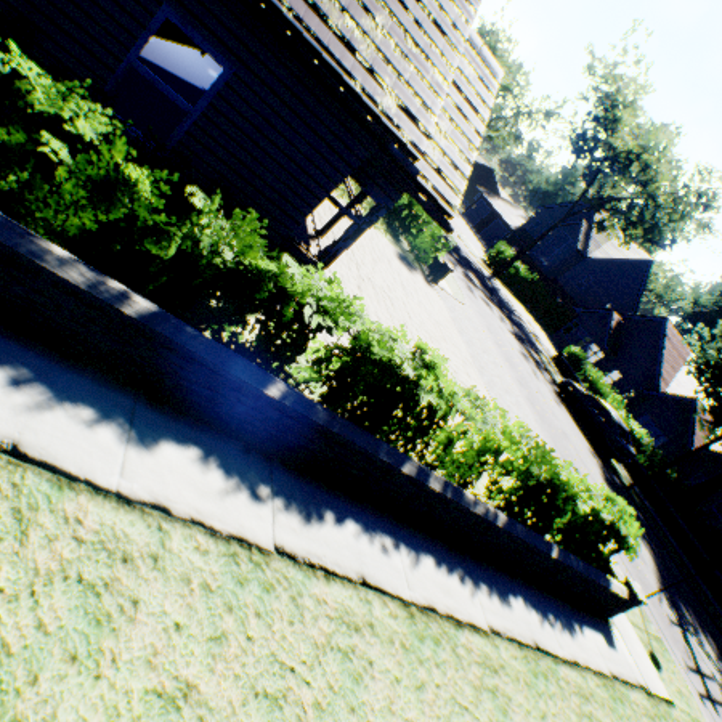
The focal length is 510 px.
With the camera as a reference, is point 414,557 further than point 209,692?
Yes

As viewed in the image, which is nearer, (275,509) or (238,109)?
(275,509)

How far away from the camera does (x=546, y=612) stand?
9571 mm

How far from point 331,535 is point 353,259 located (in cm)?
973

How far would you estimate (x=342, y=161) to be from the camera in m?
7.14

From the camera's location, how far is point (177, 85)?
40.0ft

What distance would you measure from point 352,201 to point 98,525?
22.9 feet

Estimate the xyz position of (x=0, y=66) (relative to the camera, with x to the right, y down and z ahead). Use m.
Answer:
(-2.94, -2.40, 3.84)

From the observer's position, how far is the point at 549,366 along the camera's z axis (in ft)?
105

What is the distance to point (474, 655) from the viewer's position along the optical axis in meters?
7.01

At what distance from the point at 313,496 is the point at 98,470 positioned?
2.74 metres

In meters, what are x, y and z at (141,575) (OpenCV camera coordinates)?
(-1.73, 1.66, 4.09)

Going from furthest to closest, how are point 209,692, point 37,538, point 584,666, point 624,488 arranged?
point 624,488 > point 584,666 > point 209,692 > point 37,538

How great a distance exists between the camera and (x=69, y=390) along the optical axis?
178 inches

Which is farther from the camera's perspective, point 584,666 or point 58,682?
point 584,666

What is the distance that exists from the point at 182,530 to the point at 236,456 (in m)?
1.23

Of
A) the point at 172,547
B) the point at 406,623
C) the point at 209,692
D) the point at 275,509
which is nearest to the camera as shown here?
the point at 209,692

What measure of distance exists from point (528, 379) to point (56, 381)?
22.0 meters

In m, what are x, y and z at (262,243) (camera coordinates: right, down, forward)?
(-1.07, -1.28, 5.38)

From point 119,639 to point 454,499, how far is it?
510 cm

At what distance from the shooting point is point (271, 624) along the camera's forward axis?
4797 millimetres

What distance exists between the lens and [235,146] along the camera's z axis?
22.1 ft

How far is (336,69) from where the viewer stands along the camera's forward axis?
20.0 ft
